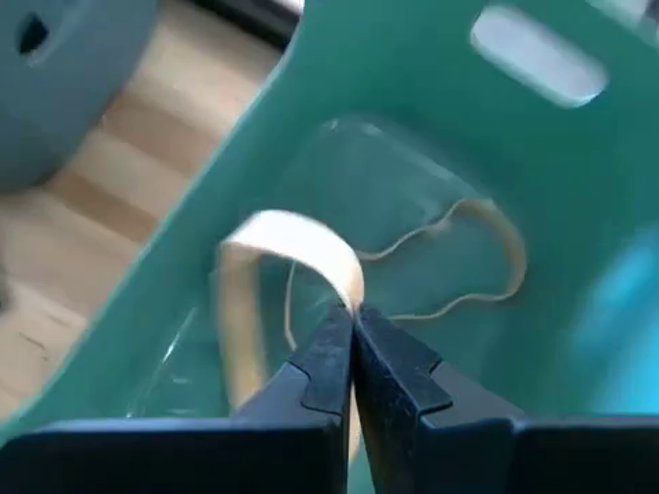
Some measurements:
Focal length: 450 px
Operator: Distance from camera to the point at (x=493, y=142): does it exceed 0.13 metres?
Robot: yes
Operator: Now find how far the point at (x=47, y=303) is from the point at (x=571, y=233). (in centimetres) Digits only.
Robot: 26.8
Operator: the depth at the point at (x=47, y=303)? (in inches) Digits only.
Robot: 8.3
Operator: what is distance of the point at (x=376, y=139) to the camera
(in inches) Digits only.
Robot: 10.1
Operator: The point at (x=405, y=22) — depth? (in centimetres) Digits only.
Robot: 19.1
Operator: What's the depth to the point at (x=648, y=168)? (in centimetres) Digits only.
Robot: 19.5
